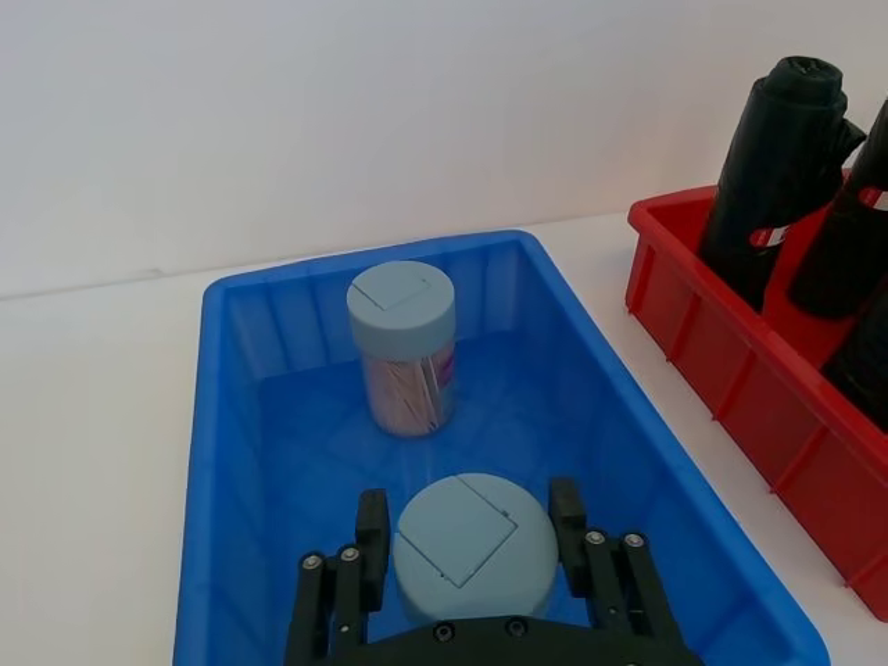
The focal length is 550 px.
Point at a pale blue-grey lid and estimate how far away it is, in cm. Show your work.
Location: (403, 311)
Endpoints: (348, 310), (454, 310)
Size in pixels = 454 − 348 = 106 px
True size ≈ 4.4 cm
Distance from the camera = focal length × true size ÷ size in pixels = 550 × 4.4 ÷ 106 = 22.8 cm
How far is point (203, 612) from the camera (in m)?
0.154
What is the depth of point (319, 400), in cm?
29.8
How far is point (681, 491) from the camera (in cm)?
18.5
